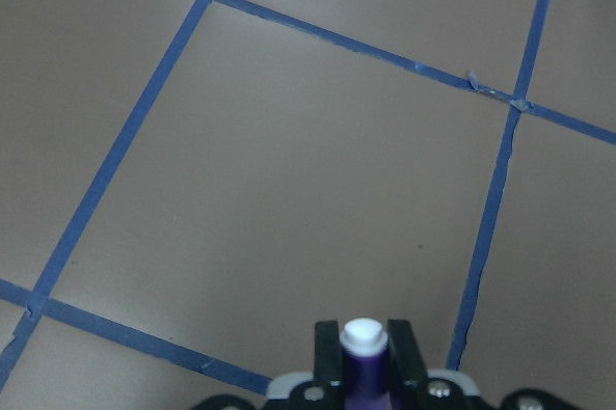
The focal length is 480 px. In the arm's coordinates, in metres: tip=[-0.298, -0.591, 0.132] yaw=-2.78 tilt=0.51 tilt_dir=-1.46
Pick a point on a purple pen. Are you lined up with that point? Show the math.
Purple pen: pixel (362, 336)
Where the gripper would land: (318, 359)
Offset right in the image ≈ -0.004 m
Offset up in the image ≈ 0.004 m
Image right, in the arm's axes = (cos(yaw), sin(yaw)) = (cos(-2.78), sin(-2.78)) = (-0.935, -0.354)
Image up, in the arm's axes = (-sin(yaw), cos(yaw)) = (0.354, -0.935)
Move = offset right × image right + offset up × image up = -0.004 × (-0.935, -0.354) + 0.004 × (0.354, -0.935) = (0.005, -0.002) m
Goal = tip + move = (-0.298, -0.591) + (0.005, -0.002) = (-0.293, -0.593) m
Distance to move = √(0.005² + (-0.002)²) = 0.005 m
Lined up (within 0.02 m)? 0.005 < 0.02, so yes
